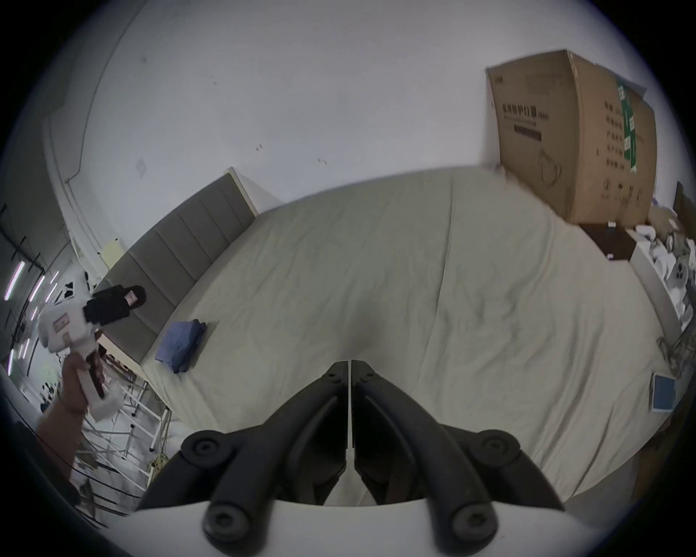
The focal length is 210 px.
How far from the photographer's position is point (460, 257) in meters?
0.404

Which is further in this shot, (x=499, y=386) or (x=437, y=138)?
(x=437, y=138)

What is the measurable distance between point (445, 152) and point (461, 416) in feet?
3.494

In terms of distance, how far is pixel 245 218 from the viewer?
1.179 m

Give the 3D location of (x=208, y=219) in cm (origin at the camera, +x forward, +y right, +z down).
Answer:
(92.2, -75.7, -32.3)

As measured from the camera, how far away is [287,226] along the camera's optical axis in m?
0.865

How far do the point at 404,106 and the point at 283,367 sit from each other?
43.12 inches

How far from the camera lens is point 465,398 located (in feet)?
0.724

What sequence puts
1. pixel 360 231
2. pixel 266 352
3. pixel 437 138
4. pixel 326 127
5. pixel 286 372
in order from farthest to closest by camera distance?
pixel 326 127
pixel 437 138
pixel 360 231
pixel 266 352
pixel 286 372

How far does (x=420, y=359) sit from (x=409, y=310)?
0.097 metres

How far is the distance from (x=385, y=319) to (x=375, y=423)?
0.299 meters

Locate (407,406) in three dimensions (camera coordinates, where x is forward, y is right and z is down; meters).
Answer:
(0.065, 0.022, 0.048)

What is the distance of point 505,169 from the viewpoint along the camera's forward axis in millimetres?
682

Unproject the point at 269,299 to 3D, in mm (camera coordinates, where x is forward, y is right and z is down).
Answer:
(518, -206, 54)

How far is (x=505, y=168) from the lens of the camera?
2.274 ft

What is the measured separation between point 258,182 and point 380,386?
137.9 cm

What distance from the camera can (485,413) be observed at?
0.638ft

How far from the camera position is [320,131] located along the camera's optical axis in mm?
874

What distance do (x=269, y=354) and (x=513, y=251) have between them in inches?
22.54

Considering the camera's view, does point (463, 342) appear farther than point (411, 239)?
No

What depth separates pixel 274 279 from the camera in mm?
578

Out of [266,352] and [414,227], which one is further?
[414,227]

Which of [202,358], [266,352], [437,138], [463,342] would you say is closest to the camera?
[463,342]
